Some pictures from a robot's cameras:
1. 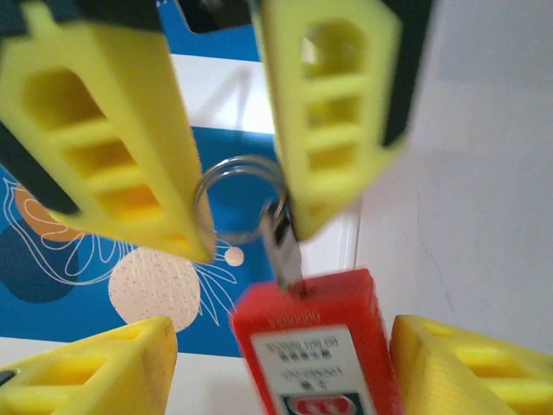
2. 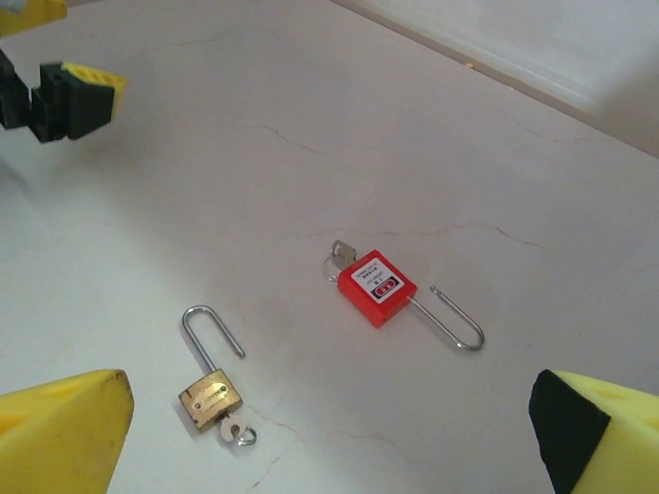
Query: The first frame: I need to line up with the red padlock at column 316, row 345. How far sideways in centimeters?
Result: Right 0.8cm
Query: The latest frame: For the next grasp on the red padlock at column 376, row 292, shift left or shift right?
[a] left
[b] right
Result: [b]
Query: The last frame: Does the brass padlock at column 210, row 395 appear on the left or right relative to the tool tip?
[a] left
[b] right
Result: [a]
